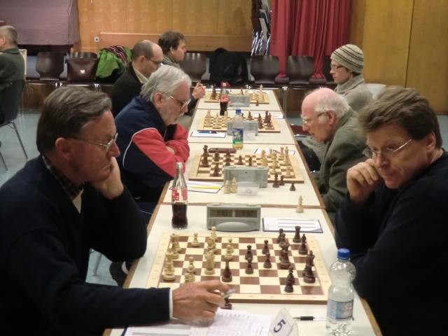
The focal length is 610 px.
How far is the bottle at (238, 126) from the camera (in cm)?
353.4
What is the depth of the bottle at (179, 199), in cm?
222.1
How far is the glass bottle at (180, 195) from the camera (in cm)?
222.1
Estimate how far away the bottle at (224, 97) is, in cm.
463.1
